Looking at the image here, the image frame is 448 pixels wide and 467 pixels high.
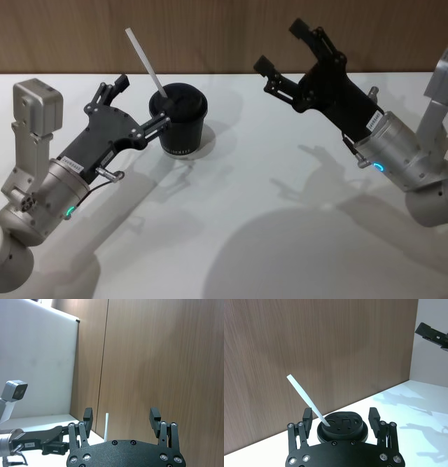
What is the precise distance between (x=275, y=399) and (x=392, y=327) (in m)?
0.518

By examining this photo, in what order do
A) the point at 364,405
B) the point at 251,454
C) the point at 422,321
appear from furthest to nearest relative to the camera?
the point at 422,321 → the point at 364,405 → the point at 251,454

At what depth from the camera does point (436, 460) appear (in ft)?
0.935

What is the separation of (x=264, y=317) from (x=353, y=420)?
0.935 ft

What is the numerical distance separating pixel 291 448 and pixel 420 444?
323 mm

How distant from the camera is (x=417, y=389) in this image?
0.651m

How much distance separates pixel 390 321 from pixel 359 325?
0.568 ft

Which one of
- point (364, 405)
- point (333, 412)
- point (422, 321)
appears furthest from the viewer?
point (422, 321)

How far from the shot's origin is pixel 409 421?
413mm

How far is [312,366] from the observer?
39.8cm

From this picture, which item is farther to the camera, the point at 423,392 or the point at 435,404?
the point at 423,392

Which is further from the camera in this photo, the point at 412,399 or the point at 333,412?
the point at 412,399

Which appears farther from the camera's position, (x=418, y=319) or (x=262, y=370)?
(x=418, y=319)

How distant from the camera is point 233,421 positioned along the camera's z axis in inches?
12.27

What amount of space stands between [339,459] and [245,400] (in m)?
0.296

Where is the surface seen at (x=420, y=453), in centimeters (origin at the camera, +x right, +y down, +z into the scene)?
(18.7, 15.4, 30.1)

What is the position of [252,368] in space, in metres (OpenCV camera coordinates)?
(-0.186, -0.034, 0.307)

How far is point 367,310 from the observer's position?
46.1cm

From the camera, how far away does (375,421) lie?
0.158 meters

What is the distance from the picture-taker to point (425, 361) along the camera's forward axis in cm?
67.6

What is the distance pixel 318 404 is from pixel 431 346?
584 millimetres

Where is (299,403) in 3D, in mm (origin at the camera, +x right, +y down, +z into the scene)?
(-106, 56, 400)

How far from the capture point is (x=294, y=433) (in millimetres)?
148
